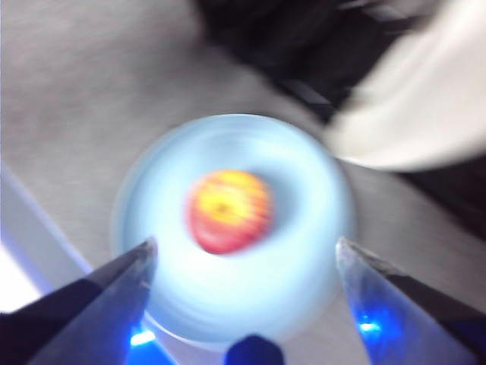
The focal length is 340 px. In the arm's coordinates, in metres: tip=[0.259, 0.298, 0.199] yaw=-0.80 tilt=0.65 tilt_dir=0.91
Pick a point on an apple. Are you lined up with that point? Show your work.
Apple: pixel (228, 209)
Spot straight below the gripper: (269, 271)
Error right in the picture ~ -0.028 m
Error up in the picture ~ 0.043 m
Picture right, in the arm's axes = (cos(yaw), sin(yaw)) = (cos(-0.80), sin(-0.80)) = (0.697, -0.717)
Picture up, in the arm's axes = (-sin(yaw), cos(yaw)) = (0.717, 0.697)
Move = error right * picture right + error up * picture up = -0.028 * (0.697, -0.717) + 0.043 * (0.717, 0.697) = (0.011, 0.050) m
New position = tip + move = (0.259, 0.298) + (0.011, 0.050) = (0.270, 0.348) m
Length of the move = sqrt(0.011**2 + 0.050**2) = 0.051 m
Lined up (within 0.02 m)? 0.051 >= 0.02, so no
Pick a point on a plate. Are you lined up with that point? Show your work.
Plate: pixel (304, 252)
Spot straight below the gripper: (269, 271)
Error right in the picture ~ 0.030 m
Error up in the picture ~ 0.017 m
Picture right, in the arm's axes = (cos(yaw), sin(yaw)) = (cos(-0.80), sin(-0.80)) = (0.697, -0.717)
Picture up, in the arm's axes = (-sin(yaw), cos(yaw)) = (0.717, 0.697)
Move = error right * picture right + error up * picture up = 0.030 * (0.697, -0.717) + 0.017 * (0.717, 0.697) = (0.033, -0.010) m
New position = tip + move = (0.259, 0.298) + (0.033, -0.010) = (0.292, 0.288) m
Length of the move = sqrt(0.033**2 + (-0.010)**2) = 0.034 m
Lined up (within 0.02 m)? 0.034 >= 0.02, so no
